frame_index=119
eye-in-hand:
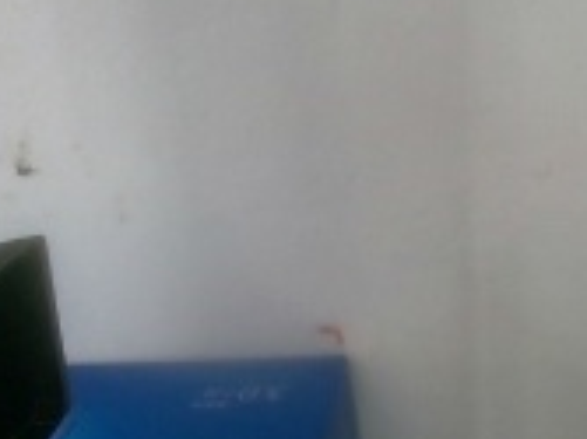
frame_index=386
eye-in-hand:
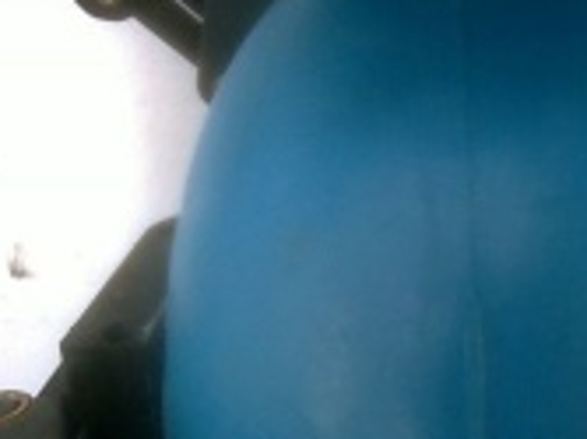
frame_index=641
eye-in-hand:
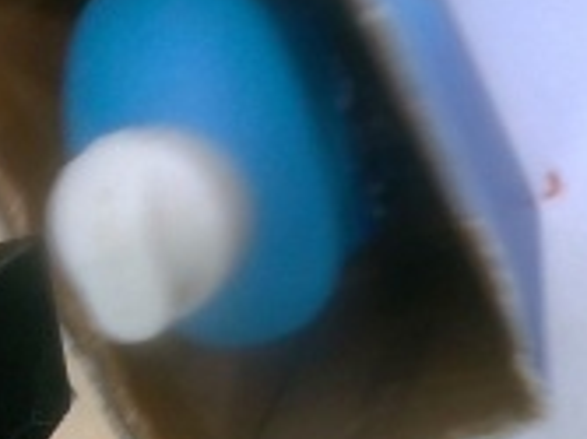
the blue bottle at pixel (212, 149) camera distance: 0.141 m
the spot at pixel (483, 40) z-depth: 0.293 m
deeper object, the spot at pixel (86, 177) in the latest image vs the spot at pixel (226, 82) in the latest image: the spot at pixel (226, 82) in the latest image
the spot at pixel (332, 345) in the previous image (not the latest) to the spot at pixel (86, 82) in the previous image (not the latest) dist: 0.204 m
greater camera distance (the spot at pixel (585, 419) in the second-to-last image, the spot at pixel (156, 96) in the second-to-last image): the spot at pixel (156, 96) in the second-to-last image
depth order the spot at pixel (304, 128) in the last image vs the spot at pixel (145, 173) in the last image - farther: the spot at pixel (304, 128) in the last image
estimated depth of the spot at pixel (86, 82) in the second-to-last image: 0.249 m
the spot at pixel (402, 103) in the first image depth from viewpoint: 0.270 m
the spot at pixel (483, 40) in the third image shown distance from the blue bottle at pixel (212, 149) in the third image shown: 0.185 m
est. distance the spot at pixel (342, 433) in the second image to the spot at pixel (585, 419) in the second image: 0.020 m
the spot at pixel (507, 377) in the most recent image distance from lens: 0.170 m
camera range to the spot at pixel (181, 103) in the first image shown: 0.287 m
